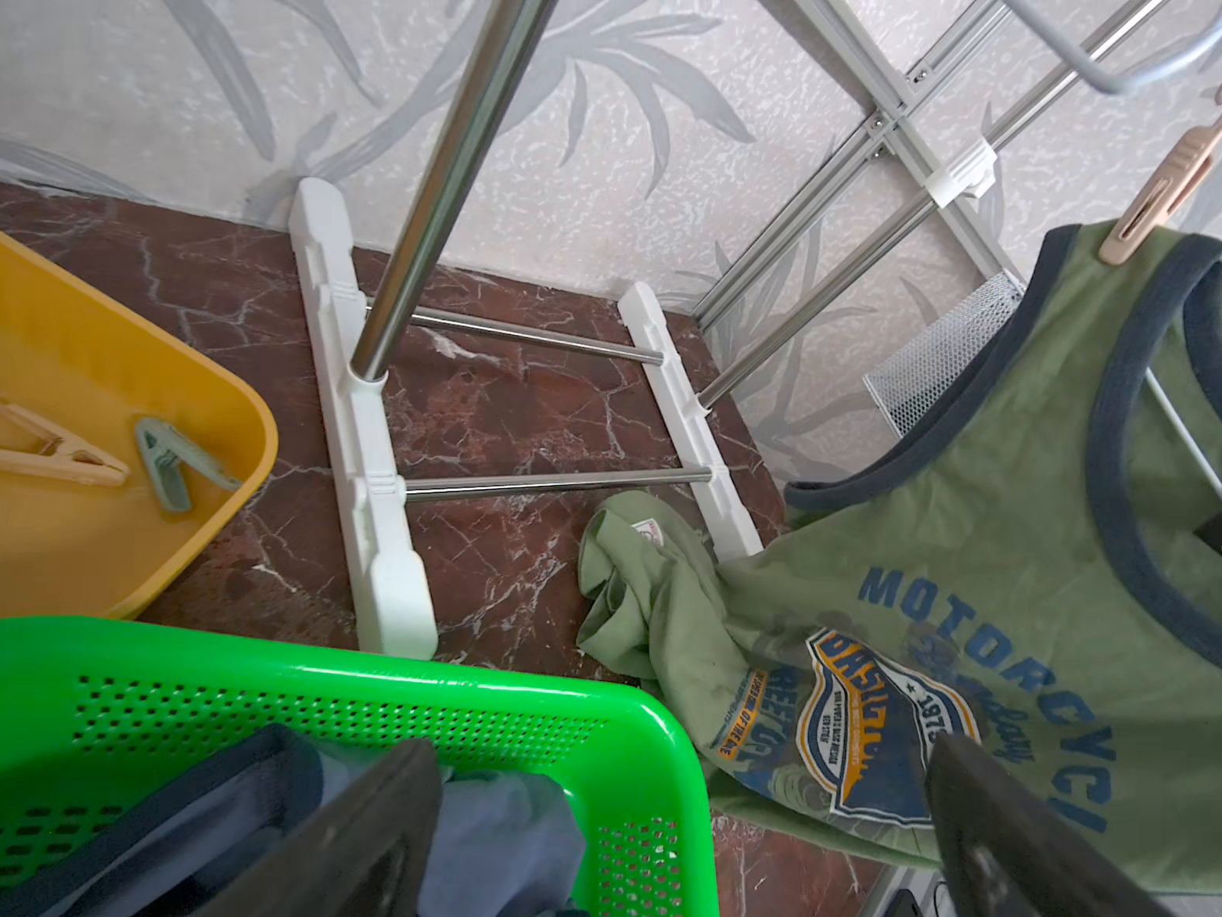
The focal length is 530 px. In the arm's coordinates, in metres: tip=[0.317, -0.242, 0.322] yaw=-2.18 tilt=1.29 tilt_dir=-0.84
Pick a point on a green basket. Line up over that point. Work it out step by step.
Green basket: at (77, 709)
Going straight down, the gripper lands at: (309, 905)
Offset right in the image ≈ -0.120 m
Offset up in the image ≈ 0.051 m
Image right, in the arm's axes = (cos(yaw), sin(yaw)) = (cos(-2.18), sin(-2.18)) = (-0.572, -0.820)
Image up, in the arm's axes = (-sin(yaw), cos(yaw)) = (0.820, -0.572)
Move = offset right × image right + offset up × image up = -0.120 × (-0.572, -0.820) + 0.051 × (0.820, -0.572) = (0.110, 0.069) m
New position = tip + move = (0.317, -0.242) + (0.110, 0.069) = (0.427, -0.173) m
Length of the move = √(0.110² + 0.069²) = 0.130 m
Lined up before moving (within 0.02 m)? 0.130 ≥ 0.02, so no
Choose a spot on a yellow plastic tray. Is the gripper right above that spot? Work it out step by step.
Yellow plastic tray: at (114, 545)
Going straight down, the gripper lands at: (309, 905)
Offset right in the image ≈ -0.155 m
Offset up in the image ≈ 0.135 m
Image right, in the arm's axes = (cos(yaw), sin(yaw)) = (cos(-2.18), sin(-2.18)) = (-0.572, -0.820)
Image up, in the arm's axes = (-sin(yaw), cos(yaw)) = (0.820, -0.572)
Move = offset right × image right + offset up × image up = -0.155 × (-0.572, -0.820) + 0.135 × (0.820, -0.572) = (0.199, 0.050) m
New position = tip + move = (0.317, -0.242) + (0.199, 0.050) = (0.516, -0.192) m
Length of the move = √(0.199² + 0.050²) = 0.205 m
Lined up (within 0.02 m)? 0.205 ≥ 0.02, so no
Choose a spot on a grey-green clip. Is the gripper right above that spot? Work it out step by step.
Grey-green clip: at (166, 447)
Going straight down, the gripper lands at: (309, 905)
Offset right in the image ≈ -0.162 m
Offset up in the image ≈ 0.187 m
Image right, in the arm's axes = (cos(yaw), sin(yaw)) = (cos(-2.18), sin(-2.18)) = (-0.572, -0.820)
Image up, in the arm's axes = (-sin(yaw), cos(yaw)) = (0.820, -0.572)
Move = offset right × image right + offset up × image up = -0.162 × (-0.572, -0.820) + 0.187 × (0.820, -0.572) = (0.246, 0.026) m
New position = tip + move = (0.317, -0.242) + (0.246, 0.026) = (0.563, -0.216) m
Length of the move = √(0.246² + 0.026²) = 0.247 m
Lined up (within 0.02 m)? 0.247 ≥ 0.02, so no
